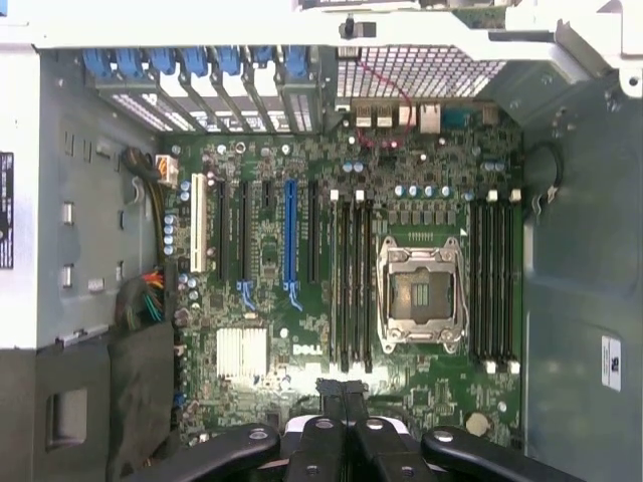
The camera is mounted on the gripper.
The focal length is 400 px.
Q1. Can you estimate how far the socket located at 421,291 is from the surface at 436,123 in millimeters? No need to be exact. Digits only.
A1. 145

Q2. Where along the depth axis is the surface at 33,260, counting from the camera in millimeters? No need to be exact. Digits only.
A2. 214

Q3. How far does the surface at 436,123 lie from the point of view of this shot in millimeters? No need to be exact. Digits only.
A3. 326

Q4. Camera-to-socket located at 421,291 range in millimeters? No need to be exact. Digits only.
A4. 351

